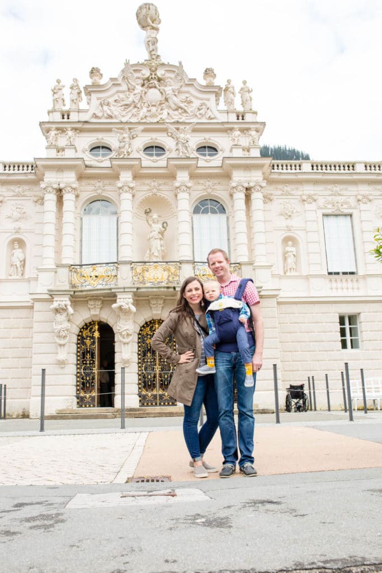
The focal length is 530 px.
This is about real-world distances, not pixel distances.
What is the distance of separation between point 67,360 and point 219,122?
1249cm

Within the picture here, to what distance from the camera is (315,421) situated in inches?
497

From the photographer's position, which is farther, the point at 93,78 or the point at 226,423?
the point at 93,78

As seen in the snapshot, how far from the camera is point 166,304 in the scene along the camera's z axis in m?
21.4

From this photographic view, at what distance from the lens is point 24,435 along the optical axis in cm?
1105

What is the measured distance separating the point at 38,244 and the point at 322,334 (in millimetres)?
12739

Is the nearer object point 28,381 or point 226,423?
point 226,423

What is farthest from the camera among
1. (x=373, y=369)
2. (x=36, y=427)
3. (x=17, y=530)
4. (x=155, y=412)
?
(x=373, y=369)

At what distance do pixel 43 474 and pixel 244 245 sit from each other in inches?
680

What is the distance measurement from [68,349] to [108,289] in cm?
283

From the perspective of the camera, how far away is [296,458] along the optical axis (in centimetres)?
613

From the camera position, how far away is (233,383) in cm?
539

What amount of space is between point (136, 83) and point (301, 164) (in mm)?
8495

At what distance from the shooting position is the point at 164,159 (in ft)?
77.7

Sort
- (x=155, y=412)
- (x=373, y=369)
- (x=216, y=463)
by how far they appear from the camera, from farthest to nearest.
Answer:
(x=373, y=369) > (x=155, y=412) > (x=216, y=463)

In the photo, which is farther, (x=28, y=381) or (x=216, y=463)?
(x=28, y=381)

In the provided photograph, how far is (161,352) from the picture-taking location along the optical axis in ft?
18.2

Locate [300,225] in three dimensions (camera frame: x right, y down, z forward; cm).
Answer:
(490, -272, 2391)

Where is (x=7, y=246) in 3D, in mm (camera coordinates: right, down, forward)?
(-7864, -1714, 22828)

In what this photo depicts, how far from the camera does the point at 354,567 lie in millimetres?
2236

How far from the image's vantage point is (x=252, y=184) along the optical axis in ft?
74.7

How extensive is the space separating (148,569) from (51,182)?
21414mm

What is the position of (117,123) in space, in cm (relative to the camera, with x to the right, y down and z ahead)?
(-326, -723, 2370)
